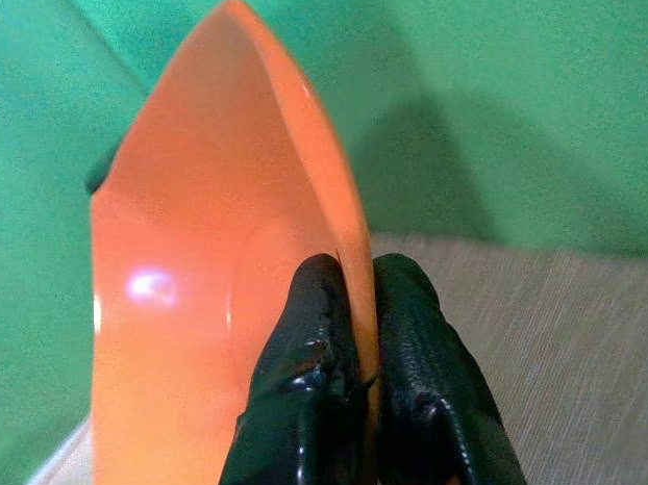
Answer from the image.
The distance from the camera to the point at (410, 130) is 21.4 centimeters.
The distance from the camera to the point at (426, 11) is 16.4 centimeters.
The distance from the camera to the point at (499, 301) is 24.1 centimeters.
